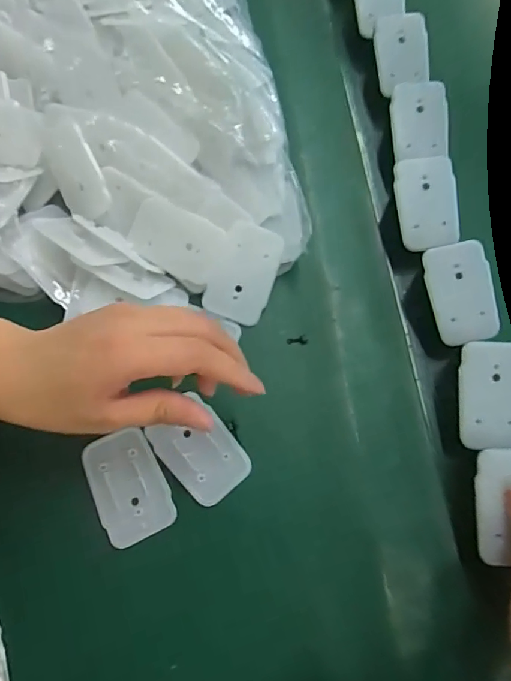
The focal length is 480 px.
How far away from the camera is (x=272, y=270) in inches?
13.34

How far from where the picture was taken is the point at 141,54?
1.057 feet

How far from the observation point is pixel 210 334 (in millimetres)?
245

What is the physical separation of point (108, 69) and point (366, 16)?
0.730 ft

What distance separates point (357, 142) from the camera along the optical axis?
0.40 metres

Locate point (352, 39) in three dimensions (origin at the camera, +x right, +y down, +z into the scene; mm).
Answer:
(85, -262, 414)

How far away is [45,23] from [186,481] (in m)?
0.34

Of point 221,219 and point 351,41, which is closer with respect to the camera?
point 221,219

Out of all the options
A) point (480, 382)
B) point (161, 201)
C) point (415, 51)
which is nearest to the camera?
point (480, 382)

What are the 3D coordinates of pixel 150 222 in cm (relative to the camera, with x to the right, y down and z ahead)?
(-7.5, -8.5, 34.2)

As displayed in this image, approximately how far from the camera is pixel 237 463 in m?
0.31

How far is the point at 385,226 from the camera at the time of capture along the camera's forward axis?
1.262ft

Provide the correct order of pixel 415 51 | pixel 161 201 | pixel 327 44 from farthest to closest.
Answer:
pixel 327 44, pixel 415 51, pixel 161 201

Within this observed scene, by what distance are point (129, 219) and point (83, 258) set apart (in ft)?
0.15

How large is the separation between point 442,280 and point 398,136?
0.12 meters

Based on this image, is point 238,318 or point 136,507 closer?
point 136,507

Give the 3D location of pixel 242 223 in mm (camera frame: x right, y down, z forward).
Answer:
(-9, -82, 334)

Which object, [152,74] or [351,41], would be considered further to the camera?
[351,41]

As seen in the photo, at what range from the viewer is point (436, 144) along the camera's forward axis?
36.3cm

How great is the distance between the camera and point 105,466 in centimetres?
31.0

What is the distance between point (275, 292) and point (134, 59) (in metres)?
0.19

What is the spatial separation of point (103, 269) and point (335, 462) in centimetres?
21.4

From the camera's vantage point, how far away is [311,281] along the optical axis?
0.34 m
